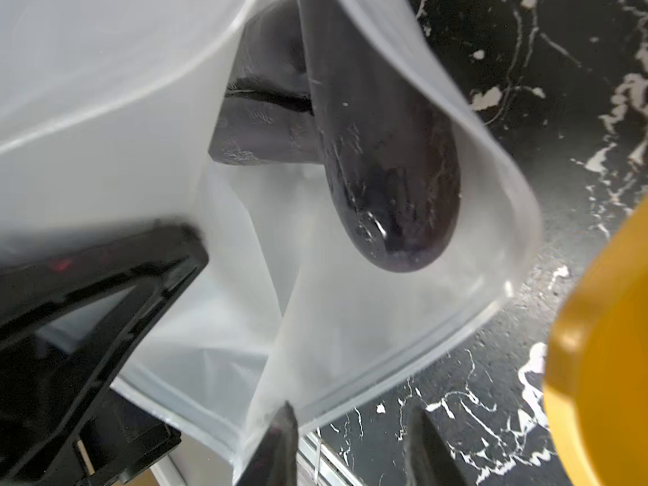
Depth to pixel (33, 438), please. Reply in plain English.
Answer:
The depth at pixel (33, 438) is 10.4cm.
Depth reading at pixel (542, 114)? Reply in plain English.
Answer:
The range from the camera to pixel (542, 114) is 13.7cm.
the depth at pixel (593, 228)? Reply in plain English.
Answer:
From where the picture was taken, pixel (593, 228) is about 13.7cm away.
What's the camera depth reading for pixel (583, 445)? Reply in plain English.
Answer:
The distance between the lens and pixel (583, 445) is 9.2cm.
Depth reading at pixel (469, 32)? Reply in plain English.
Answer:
The distance from the camera to pixel (469, 32) is 14.6cm.
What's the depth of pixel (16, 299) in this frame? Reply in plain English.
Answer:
From where the picture was taken, pixel (16, 299) is about 8.2cm away.
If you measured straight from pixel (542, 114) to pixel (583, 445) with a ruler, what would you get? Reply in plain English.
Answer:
Measured in 3D, the distance from pixel (542, 114) to pixel (583, 445) is 10.5cm.
